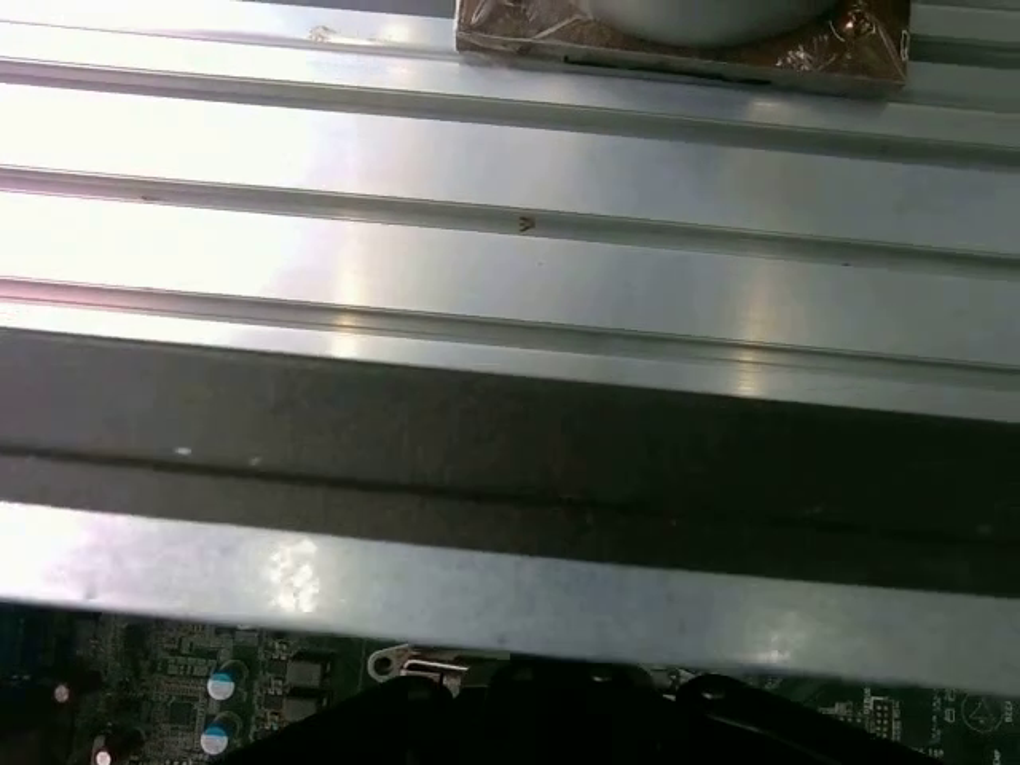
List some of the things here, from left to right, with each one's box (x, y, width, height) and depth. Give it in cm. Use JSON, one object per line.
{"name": "green circuit board", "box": [0, 607, 1020, 158], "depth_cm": 18.5}
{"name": "brown box", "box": [456, 0, 454, 96], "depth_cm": 22.0}

